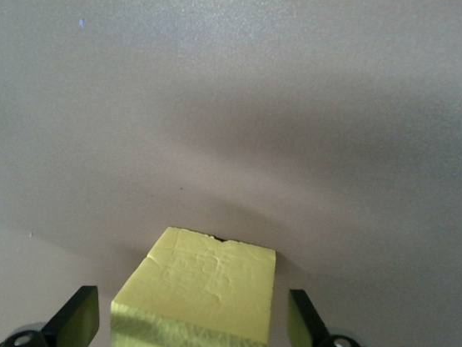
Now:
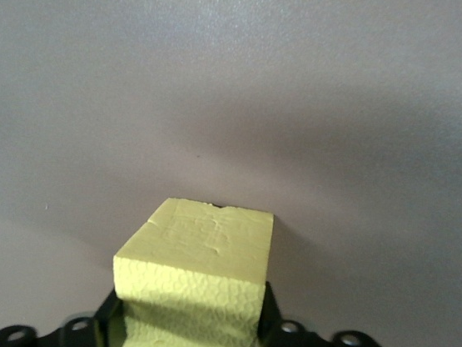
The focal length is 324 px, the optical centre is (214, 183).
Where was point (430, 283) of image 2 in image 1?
[418, 317]
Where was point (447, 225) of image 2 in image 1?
[434, 261]
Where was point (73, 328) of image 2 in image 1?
on the gripper
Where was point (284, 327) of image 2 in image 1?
on the gripper
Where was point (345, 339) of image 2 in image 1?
on the gripper
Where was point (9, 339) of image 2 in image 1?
on the gripper
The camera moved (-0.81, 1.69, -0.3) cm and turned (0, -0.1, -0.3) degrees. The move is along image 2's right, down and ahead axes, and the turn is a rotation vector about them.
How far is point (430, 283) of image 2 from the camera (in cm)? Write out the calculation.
Match in image 1: (418, 317)
Lens distortion: small
Corrected for the turn = (418, 317) rotated by (0, 0.1, 0.3) degrees = (418, 318)
Parallax in y = 318 - 283 = 35 px
Pixels from centre = 318 - 183 = 135 px
Depth = (focal length × move down - pixels from centre × move ahead) / parallax = (324 × 1.69 - 135 × (-0.3)) / 35 = (547.56 - (-40.5)) / 35 = 588.06 / 35 = 16.8 cm
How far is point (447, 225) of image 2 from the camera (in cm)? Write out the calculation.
Match in image 1: (434, 261)
Lens distortion: small
Corrected for the turn = (434, 261) rotated by (0, 0.1, 0.3) degrees = (434, 262)
Parallax in y = 262 - 225 = 37 px
Pixels from centre = 262 - 183 = 79 px
Depth = (focal length × move down - pixels from centre × move ahead) / parallax = (324 × 1.69 - 79 × (-0.3)) / 37 = (547.56 - (-23.7)) / 37 = 571.26 / 37 = 15.4 cm
